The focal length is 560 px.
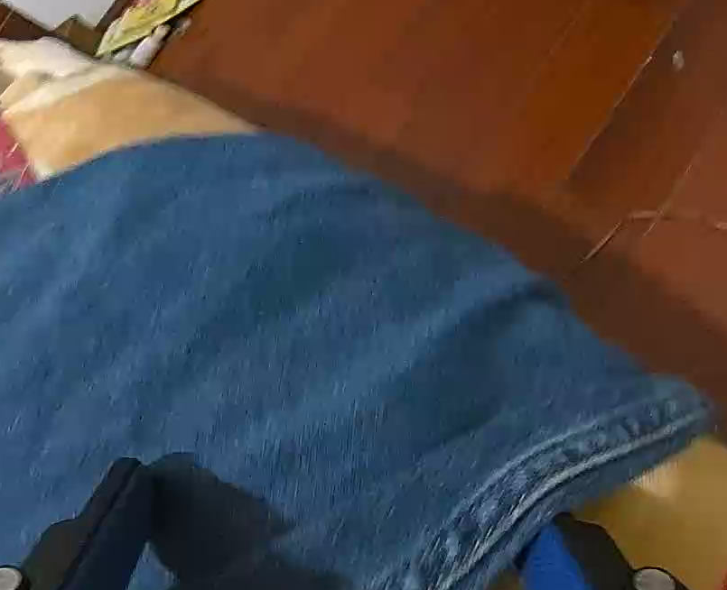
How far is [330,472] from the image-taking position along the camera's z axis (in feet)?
0.343

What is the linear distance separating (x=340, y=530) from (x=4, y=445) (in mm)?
96

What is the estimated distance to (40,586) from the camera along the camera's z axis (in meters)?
0.063

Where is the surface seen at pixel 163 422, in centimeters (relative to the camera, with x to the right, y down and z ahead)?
(-4.5, 2.9, 11.9)

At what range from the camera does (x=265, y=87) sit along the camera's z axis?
3.129ft

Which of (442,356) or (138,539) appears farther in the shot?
(442,356)

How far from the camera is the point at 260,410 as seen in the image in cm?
11.6

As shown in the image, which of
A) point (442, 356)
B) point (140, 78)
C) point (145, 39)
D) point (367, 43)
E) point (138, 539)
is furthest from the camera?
point (145, 39)

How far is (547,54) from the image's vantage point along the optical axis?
2.321 ft

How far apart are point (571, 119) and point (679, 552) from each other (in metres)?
0.671

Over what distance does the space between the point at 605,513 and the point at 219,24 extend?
1211 mm

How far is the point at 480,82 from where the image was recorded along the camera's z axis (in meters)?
0.749

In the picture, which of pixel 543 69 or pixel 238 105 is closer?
pixel 543 69

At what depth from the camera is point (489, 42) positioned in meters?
0.757

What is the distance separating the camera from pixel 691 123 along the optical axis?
0.590m

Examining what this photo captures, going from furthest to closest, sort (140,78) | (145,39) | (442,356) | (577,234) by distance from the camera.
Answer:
1. (145,39)
2. (577,234)
3. (140,78)
4. (442,356)

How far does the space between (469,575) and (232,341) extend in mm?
74

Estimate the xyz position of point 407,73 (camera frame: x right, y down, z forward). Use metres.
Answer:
(0.072, -0.342, 0.810)

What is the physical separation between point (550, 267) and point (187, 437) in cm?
59.3

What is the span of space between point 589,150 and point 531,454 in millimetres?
647

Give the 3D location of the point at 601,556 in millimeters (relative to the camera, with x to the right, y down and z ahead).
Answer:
(40, 42, 79)

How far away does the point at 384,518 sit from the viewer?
9.7 centimetres

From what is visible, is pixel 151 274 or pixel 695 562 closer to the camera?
pixel 695 562
